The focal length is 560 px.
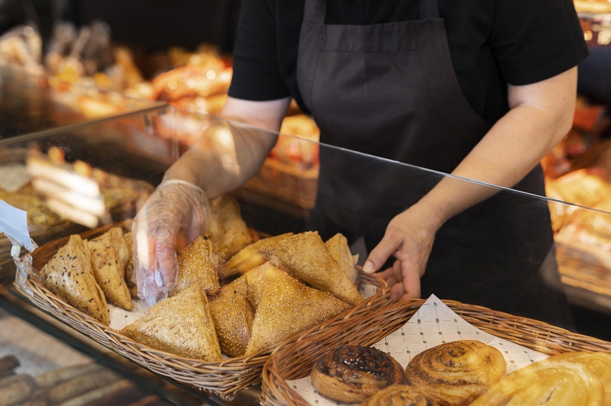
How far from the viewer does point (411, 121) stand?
1.30 meters

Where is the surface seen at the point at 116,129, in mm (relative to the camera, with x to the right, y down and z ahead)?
(-447, -174, 1328)

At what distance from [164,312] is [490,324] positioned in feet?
1.53

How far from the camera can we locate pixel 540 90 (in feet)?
3.94

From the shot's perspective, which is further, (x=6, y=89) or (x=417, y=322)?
(x=6, y=89)

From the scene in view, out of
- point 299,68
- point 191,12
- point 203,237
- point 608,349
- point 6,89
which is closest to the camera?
point 608,349

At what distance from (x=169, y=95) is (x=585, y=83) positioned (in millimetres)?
1928

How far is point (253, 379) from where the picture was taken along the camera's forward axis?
72 centimetres

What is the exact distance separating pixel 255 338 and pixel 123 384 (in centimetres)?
19

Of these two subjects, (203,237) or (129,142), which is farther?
(129,142)

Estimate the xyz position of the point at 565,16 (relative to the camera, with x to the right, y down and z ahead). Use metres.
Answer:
(0.53, -0.38, 1.15)

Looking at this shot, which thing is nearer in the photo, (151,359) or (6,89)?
(151,359)

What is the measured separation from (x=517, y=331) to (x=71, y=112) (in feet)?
4.42

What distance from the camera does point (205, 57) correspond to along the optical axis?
3211mm

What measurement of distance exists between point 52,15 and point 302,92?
3.07 m

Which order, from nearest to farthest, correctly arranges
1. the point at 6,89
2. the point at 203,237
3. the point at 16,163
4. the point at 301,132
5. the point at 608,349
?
1. the point at 608,349
2. the point at 203,237
3. the point at 16,163
4. the point at 6,89
5. the point at 301,132

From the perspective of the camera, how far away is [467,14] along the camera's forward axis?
1.15 meters

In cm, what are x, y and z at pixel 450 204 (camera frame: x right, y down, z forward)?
(23, 0, 88)

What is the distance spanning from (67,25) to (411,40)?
2982 millimetres

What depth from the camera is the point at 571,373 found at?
64cm

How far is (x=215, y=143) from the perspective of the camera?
1.19m

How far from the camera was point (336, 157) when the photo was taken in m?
1.04

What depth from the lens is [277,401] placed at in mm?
633
